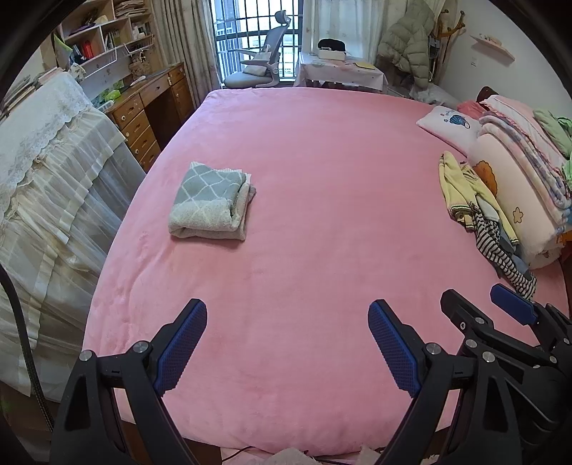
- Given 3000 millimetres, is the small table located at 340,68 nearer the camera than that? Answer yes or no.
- yes
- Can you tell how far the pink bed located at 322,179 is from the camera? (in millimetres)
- 695 millimetres
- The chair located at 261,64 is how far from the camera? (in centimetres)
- 133.9 centimetres
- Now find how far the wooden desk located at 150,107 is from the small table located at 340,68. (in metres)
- 1.678 metres
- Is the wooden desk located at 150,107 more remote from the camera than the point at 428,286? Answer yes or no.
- yes
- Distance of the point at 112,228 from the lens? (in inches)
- 36.7 inches
